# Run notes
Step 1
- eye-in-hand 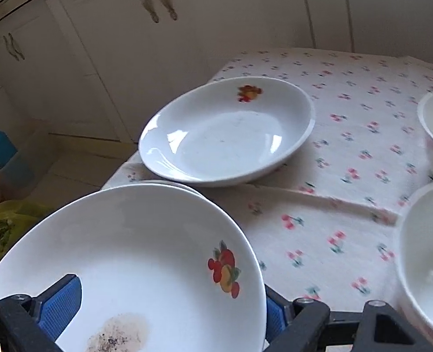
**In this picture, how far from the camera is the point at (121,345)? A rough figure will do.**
0.14 m

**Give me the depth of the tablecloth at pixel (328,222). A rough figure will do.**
0.24 m

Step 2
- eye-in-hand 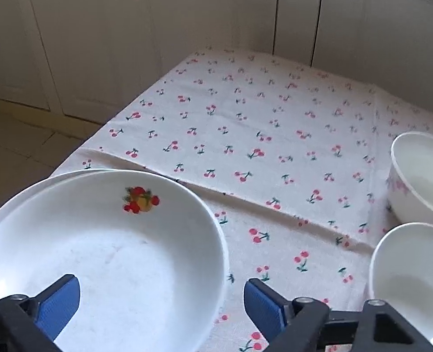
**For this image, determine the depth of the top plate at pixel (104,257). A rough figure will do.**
0.20 m

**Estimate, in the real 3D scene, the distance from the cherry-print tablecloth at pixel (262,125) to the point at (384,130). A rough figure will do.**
0.16 m

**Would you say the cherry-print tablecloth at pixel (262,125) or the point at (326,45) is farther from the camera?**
The point at (326,45)

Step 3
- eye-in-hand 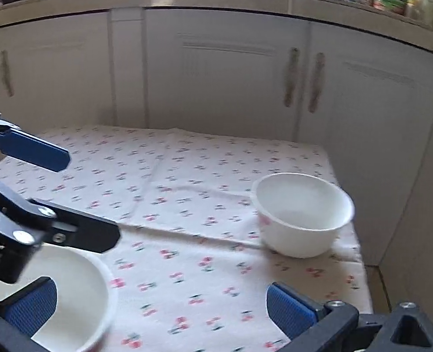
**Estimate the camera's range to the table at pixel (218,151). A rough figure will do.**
0.55 m

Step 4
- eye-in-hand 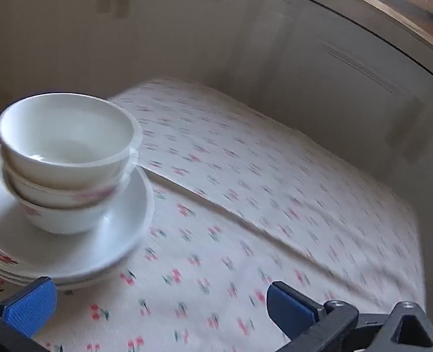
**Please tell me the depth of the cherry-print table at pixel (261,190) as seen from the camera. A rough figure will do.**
0.43 m

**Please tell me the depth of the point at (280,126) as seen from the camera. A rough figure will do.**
0.60 m

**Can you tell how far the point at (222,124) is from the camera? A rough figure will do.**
0.53 m

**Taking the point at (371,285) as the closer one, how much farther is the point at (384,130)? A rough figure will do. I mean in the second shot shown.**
0.20 m

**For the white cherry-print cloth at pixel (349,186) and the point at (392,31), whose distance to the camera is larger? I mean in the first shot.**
The point at (392,31)

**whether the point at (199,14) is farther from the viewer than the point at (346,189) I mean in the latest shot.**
Yes

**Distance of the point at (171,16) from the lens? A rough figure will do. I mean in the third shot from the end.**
0.72 m

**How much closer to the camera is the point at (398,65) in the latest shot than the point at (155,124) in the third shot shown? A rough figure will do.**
0.20 m

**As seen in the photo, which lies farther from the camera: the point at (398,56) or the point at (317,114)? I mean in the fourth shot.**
The point at (317,114)

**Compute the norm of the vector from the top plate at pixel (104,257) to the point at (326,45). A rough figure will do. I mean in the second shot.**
0.62 m

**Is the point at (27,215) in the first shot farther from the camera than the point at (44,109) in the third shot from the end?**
No

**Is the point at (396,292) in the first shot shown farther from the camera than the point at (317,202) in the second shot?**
No

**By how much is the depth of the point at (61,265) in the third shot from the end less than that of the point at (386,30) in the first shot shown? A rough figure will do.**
0.35 m

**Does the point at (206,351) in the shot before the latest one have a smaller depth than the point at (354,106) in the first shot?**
Yes

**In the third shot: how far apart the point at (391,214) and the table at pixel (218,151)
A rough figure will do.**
0.63 m

